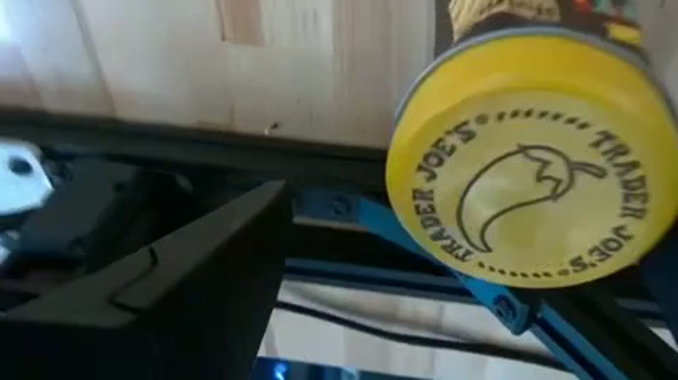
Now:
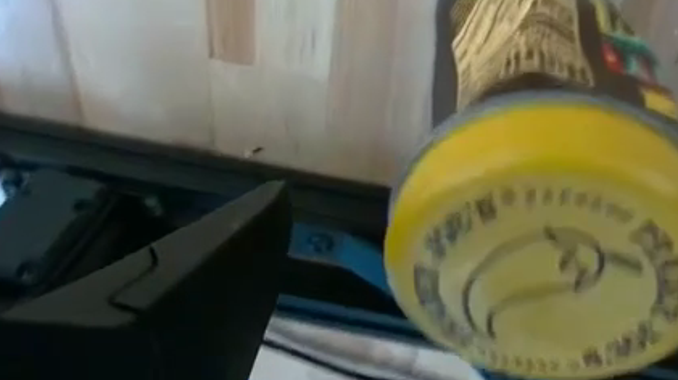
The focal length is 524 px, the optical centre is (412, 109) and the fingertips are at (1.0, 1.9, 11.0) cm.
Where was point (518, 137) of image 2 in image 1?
[490, 66]
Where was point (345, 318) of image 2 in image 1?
[372, 278]
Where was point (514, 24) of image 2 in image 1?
out of view
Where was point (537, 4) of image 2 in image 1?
out of view
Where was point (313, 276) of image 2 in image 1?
[337, 240]
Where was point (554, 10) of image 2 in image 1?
out of view
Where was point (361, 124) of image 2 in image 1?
[368, 94]
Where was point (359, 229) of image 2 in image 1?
[373, 191]
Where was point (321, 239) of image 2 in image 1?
[340, 202]
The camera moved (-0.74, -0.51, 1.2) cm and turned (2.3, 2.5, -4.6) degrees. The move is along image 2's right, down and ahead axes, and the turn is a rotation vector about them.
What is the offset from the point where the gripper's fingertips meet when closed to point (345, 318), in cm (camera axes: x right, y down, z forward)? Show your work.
Same point in image 1: (372, 278)
Lens distortion: small
With the camera's turn undone = (372, 278) rotated by (-2.3, -2.5, 4.6) degrees = (334, 298)
Disparity in y = 298 - 318 = -20 px
Pixels from centre = 298 - 109 = 189 px
Depth = (focal length × move down - pixels from centre × move ahead) / disparity = (524 × (-0.51) - 189 × 1.2) / (-20) = (-267.24 - 226.8) / (-20) = -494.04 / (-20) = 24.7 cm
Right of the camera = (x - centre x) × depth / focal length = (345 - 412) × 24.7 / 524 = -3.2 cm
Down from the camera = (y - centre y) × depth / focal length = (318 - 109) × 24.7 / 524 = 9.9 cm
Offset = (right, down, depth) - fingertips = (-3.2, 9.9, 24.7) - (1.0, 1.9, 11.0) = (-4.2, 8.0, 13.7) cm
If I closed now, would that point be between the fingertips? no
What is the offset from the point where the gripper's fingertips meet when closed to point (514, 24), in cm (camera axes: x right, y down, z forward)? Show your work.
Same point in image 1: out of view, so can't triangulate
Estimated depth ≈ 9.5 cm
Right of the camera = (x - centre x) × depth / focal length = (514 - 412) × 9.5 / 524 = 1.8 cm
Down from the camera = (y - centre y) × depth / focal length = (24 - 109) × 9.5 / 524 = -1.5 cm
Offset = (right, down, depth) - fingertips = (1.8, -1.5, 9.5) - (1.0, 1.9, 11.0) = (0.8, -3.4, -1.5) cm
If I closed now, would that point be between the fingertips? no
